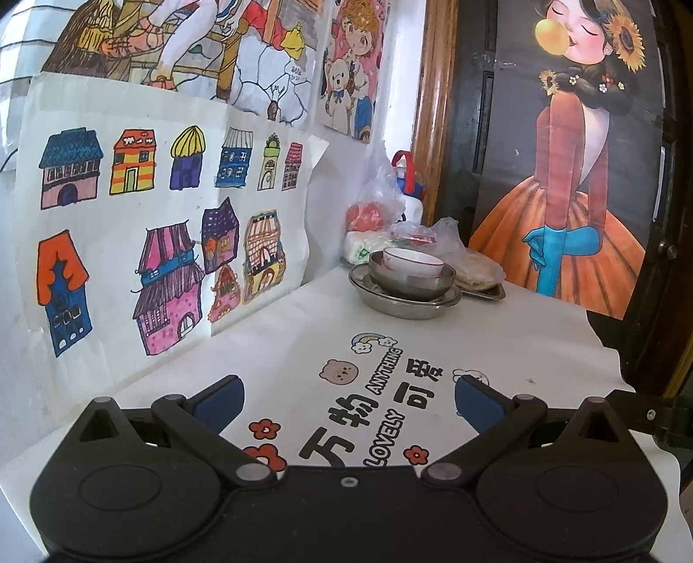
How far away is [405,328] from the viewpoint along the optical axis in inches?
15.89

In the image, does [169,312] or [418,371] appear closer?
[169,312]

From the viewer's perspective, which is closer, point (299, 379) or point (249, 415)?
point (249, 415)

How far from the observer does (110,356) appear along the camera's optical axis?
203mm

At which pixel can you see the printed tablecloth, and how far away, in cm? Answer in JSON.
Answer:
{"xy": [499, 348], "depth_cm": 38.1}

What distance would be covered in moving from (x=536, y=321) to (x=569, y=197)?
1.833 ft

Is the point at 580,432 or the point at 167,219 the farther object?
the point at 167,219

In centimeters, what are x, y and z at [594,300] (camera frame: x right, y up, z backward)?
(79.5, -5.0, -82.8)

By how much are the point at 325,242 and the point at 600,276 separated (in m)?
0.869

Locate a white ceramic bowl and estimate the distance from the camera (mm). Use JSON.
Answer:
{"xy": [414, 263], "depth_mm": 424}

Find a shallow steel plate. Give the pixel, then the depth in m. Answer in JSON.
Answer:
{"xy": [405, 303], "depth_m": 0.407}

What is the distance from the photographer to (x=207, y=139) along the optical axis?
0.821 ft

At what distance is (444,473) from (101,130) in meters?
0.253

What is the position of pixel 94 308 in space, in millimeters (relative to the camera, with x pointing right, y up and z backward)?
(-184, -16, -185)

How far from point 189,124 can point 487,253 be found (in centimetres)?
89.5

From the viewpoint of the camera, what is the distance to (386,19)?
535 millimetres

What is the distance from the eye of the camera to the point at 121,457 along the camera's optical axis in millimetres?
52

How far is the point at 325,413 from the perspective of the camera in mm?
241

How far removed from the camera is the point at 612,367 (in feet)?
1.126

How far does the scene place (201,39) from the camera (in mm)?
200
